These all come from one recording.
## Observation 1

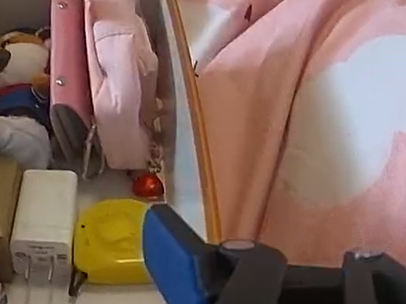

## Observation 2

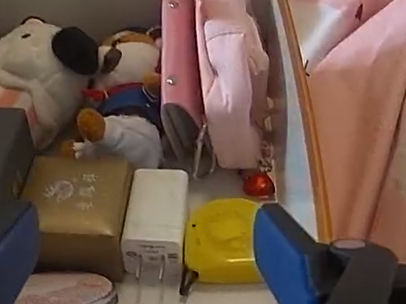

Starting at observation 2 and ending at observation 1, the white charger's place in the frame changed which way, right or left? left
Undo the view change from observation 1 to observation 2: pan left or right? right
